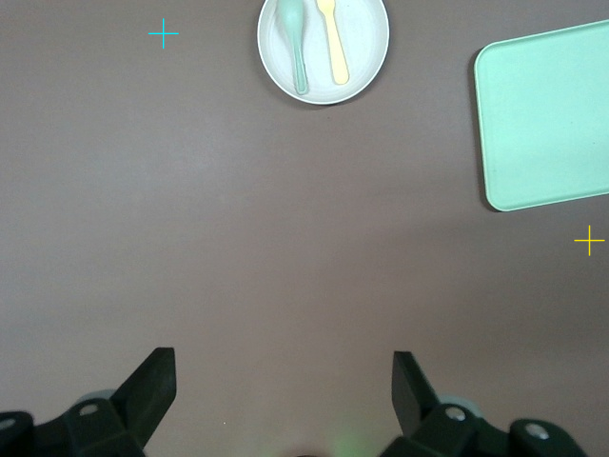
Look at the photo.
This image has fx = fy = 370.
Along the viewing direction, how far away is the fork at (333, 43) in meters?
Roughly 0.572 m.
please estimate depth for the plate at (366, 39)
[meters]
Roughly 0.573 m from the viewpoint.
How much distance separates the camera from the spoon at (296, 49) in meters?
0.571 m from the camera.
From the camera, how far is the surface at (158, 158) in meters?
It's roughly 0.614 m from the lens.
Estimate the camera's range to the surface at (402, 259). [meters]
Looks like 0.637 m.
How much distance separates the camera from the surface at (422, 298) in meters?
The surface at (422, 298) sits about 0.648 m away.
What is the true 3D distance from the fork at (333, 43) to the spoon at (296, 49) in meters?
approx 0.059 m
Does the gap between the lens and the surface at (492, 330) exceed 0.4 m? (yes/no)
yes
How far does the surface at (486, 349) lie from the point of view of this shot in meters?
The depth is 0.662 m.
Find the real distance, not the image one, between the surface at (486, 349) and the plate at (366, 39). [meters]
They're about 0.570 m apart.
